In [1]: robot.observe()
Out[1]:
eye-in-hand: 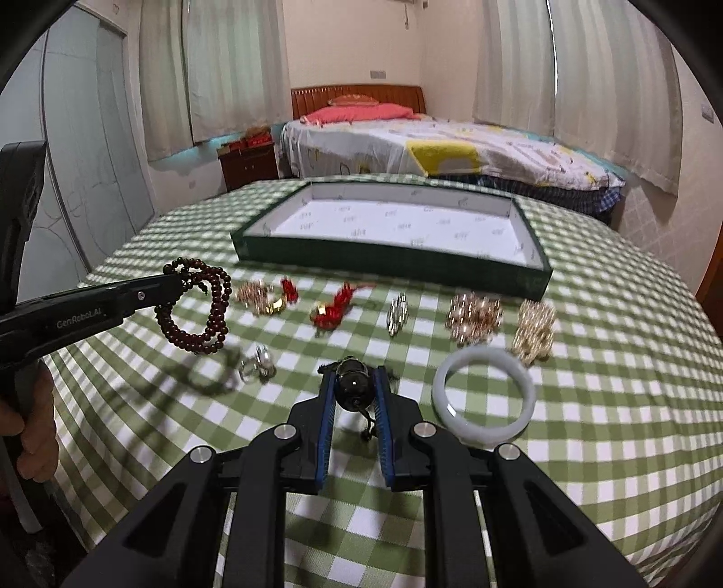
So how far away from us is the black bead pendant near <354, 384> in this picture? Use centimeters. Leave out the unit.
10.6
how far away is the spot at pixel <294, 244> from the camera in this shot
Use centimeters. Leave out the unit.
26.2
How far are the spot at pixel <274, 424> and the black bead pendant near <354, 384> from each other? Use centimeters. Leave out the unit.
7.7
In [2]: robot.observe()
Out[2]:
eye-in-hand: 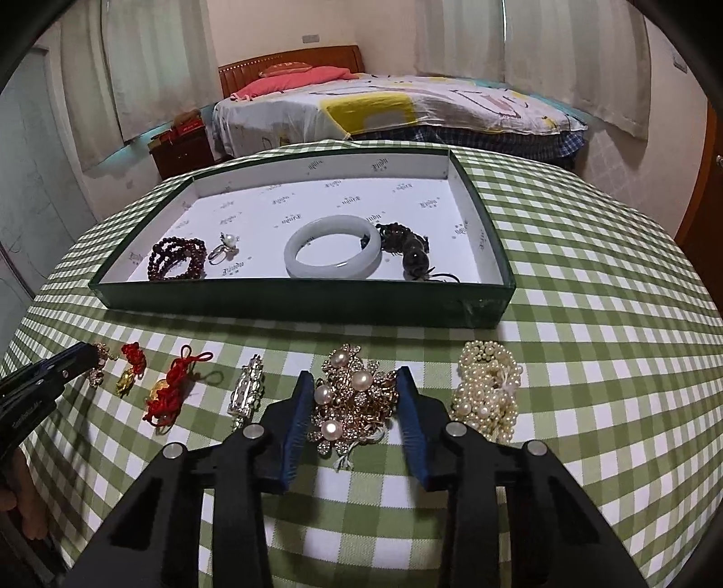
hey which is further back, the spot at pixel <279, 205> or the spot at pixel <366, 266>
spot at pixel <279, 205>
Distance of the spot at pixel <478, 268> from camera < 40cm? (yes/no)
Yes.
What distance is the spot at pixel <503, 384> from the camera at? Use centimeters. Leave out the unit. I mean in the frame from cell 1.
15.8
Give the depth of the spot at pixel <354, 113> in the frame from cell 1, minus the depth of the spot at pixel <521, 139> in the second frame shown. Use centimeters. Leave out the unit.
108.0
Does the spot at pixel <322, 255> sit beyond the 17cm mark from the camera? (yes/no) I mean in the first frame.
Yes.
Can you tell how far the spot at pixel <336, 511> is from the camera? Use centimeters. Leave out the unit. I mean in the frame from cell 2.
9.2
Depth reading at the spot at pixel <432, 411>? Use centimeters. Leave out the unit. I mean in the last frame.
8.5
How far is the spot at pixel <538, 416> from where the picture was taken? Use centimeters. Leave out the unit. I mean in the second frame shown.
10.6
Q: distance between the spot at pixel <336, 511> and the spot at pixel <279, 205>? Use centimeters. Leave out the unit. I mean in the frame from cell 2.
26.3
